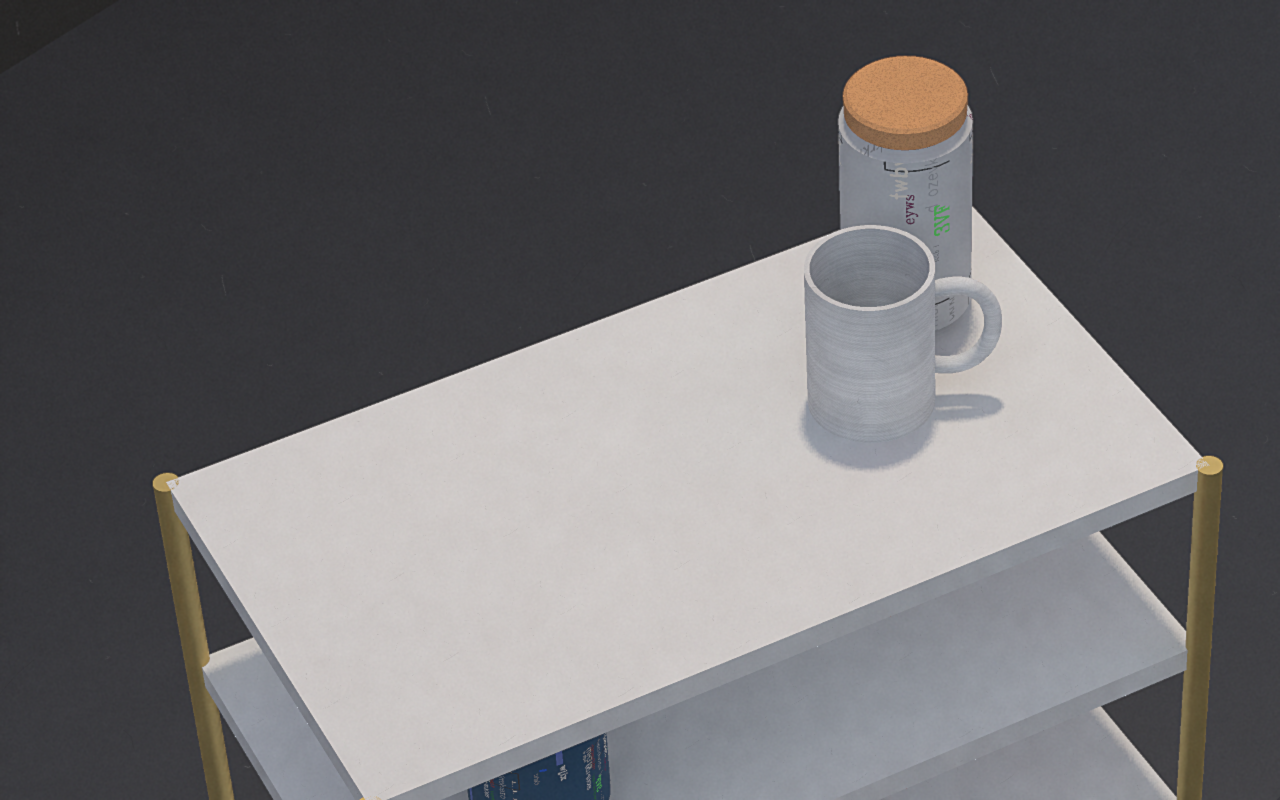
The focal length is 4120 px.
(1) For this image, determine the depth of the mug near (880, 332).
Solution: 2.21 m
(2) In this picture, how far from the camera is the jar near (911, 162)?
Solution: 2.23 m
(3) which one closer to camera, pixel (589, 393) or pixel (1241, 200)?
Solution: pixel (589, 393)
